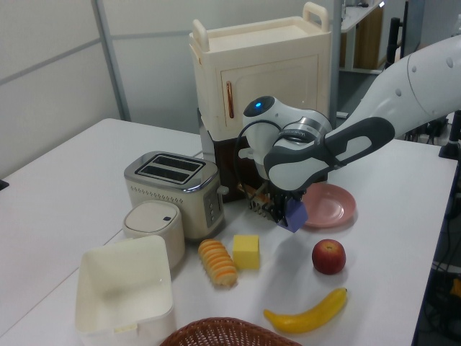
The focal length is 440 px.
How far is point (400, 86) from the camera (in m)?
0.667
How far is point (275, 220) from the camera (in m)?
1.045
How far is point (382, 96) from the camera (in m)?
0.684
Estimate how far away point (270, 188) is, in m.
1.003
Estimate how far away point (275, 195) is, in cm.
101.2
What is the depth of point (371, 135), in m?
0.695
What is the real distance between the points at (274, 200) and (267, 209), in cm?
2.6
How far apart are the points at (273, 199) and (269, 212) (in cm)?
3.4
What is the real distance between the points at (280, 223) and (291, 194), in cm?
8.0
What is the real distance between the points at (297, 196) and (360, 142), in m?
0.374
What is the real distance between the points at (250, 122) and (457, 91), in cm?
37.7
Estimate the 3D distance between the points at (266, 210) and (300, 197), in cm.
11.3
